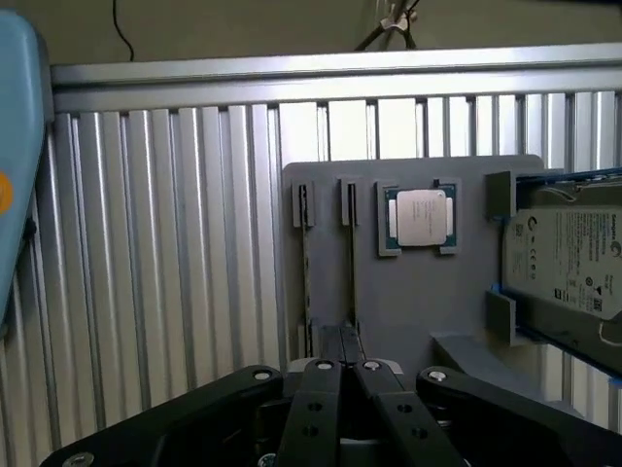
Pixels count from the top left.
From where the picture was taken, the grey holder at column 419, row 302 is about 31.0 cm away.
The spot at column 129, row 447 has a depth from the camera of 7.5 cm.
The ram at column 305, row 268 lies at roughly 30.5 cm from the camera.
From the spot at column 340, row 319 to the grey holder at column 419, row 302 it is 6.5 cm.
